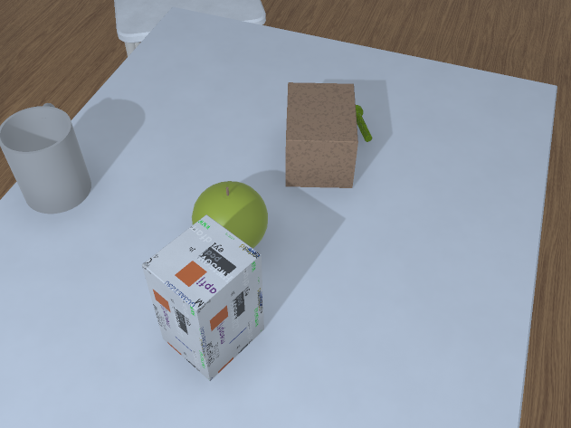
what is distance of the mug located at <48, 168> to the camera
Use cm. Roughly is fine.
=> 64
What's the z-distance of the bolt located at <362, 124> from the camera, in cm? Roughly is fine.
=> 78
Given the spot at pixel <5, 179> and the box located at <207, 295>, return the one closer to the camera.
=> box located at <207, 295>
